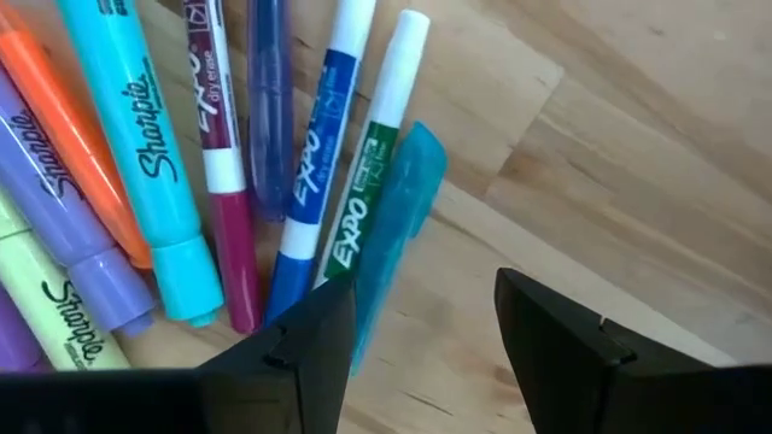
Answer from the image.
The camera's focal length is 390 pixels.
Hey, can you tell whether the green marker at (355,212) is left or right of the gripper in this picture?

left

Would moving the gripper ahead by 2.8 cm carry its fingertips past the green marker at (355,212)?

Yep.

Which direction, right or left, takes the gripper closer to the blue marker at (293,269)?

left

